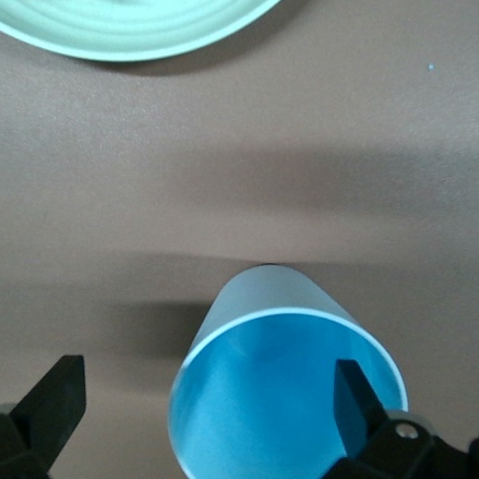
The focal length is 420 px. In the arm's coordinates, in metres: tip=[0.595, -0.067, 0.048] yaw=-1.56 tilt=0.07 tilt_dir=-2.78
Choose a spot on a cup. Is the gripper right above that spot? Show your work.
Cup: pixel (251, 394)
Spot straight below the gripper: (212, 357)
Error right in the image ≈ 0.017 m
Error up in the image ≈ -0.024 m
Image right, in the arm's axes = (cos(yaw), sin(yaw)) = (cos(-1.56), sin(-1.56)) = (0.011, -1.000)
Image up, in the arm's axes = (-sin(yaw), cos(yaw)) = (1.000, 0.011)
Move = error right · image right + error up · image up = 0.017 · (0.011, -1.000) + (-0.024) · (1.000, 0.011) = (-0.024, -0.017) m
Target = tip + move = (0.595, -0.067) + (-0.024, -0.017) = (0.571, -0.084) m
Length of the move = √((-0.024)² + (-0.017)²) = 0.029 m
Lined up (within 0.02 m)? 0.029 ≥ 0.02, so no
